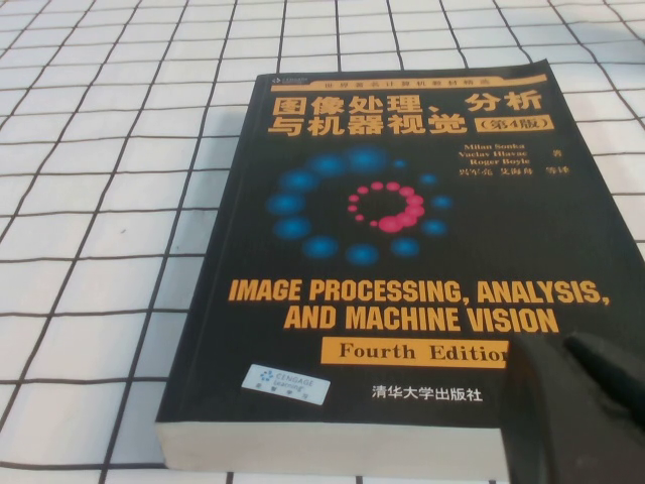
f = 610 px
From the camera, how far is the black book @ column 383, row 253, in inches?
around 11.0 in
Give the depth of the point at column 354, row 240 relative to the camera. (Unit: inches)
around 11.3 in
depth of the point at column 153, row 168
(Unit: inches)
around 16.0 in
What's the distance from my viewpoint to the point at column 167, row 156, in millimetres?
around 418 mm
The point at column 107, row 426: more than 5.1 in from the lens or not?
yes
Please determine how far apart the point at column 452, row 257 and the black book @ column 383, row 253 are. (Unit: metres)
around 0.031 m
